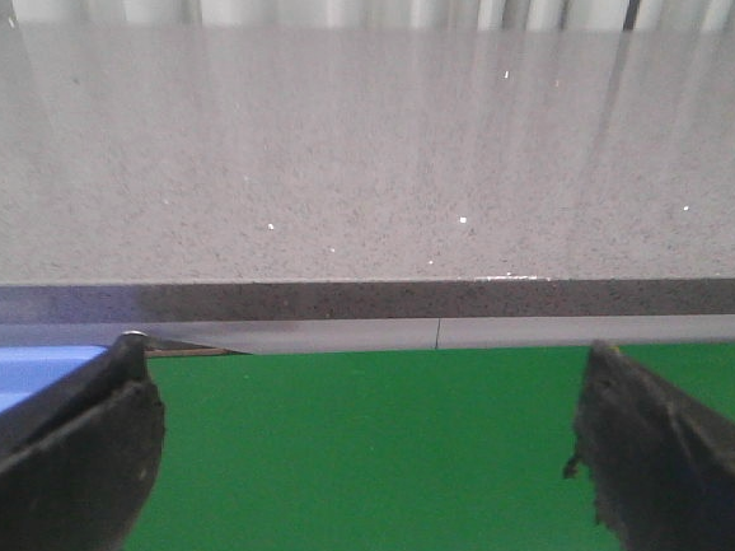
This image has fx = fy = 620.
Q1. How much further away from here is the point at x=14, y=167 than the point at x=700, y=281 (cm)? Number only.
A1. 11.3

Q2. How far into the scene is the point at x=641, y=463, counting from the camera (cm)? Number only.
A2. 8.4

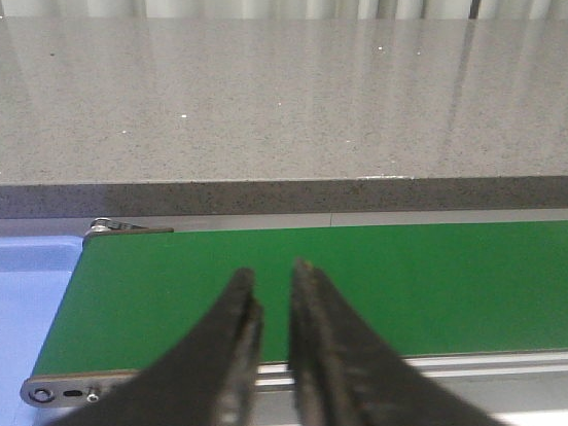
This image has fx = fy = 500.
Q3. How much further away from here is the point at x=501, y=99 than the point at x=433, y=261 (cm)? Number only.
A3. 24.4

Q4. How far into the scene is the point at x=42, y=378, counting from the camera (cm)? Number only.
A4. 33.6

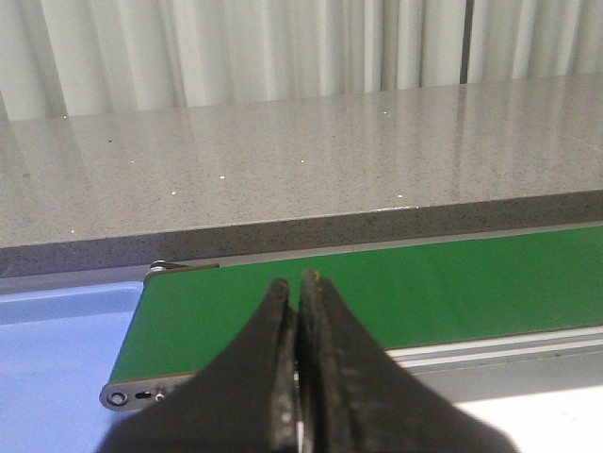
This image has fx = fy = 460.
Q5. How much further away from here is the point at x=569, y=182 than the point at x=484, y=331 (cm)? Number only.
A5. 19.0

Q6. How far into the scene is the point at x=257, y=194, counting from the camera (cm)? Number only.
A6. 60.7

